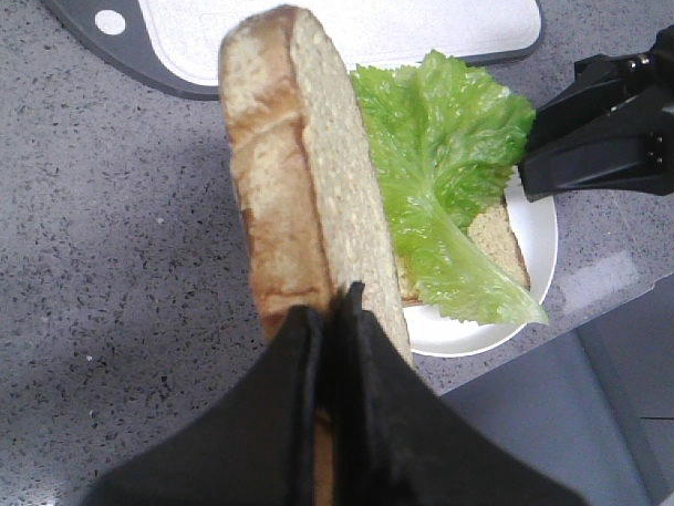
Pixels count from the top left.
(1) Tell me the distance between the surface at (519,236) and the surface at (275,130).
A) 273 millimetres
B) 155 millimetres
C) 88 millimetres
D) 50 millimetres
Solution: A) 273 millimetres
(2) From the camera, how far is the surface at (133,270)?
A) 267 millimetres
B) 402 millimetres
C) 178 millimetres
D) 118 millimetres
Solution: A) 267 millimetres
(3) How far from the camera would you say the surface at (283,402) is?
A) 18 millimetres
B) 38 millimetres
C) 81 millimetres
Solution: C) 81 millimetres
